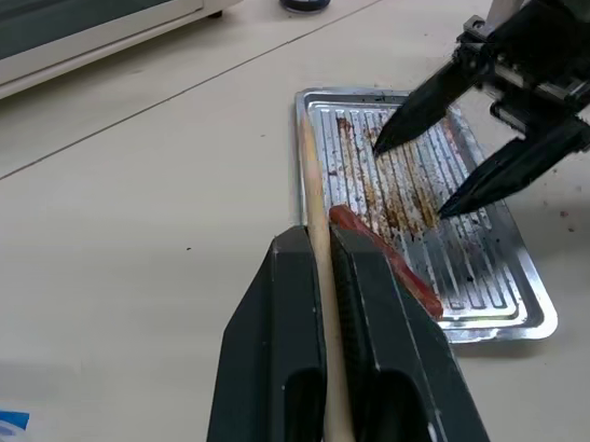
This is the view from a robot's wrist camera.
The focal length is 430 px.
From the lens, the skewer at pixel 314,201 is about 4 in away.
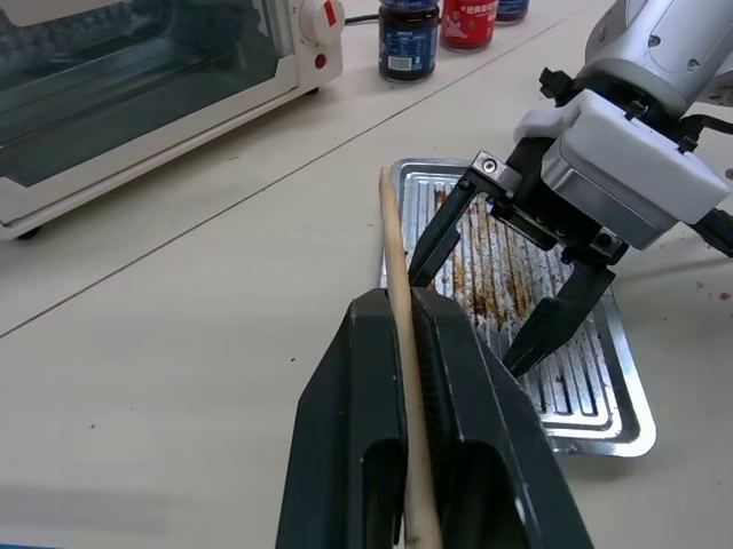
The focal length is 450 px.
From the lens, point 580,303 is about 8 in away.
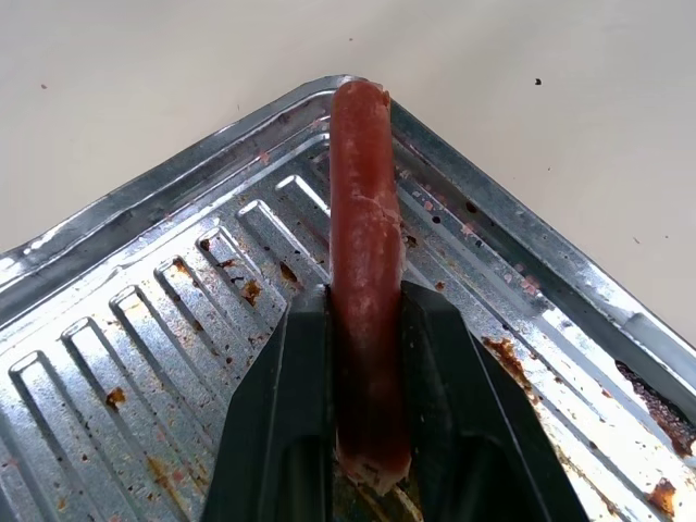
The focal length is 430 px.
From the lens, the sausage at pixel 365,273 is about 3 in away.
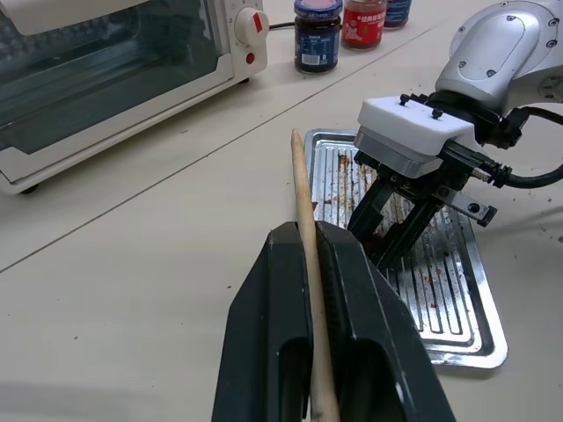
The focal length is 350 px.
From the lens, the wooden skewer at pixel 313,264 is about 3 in away.
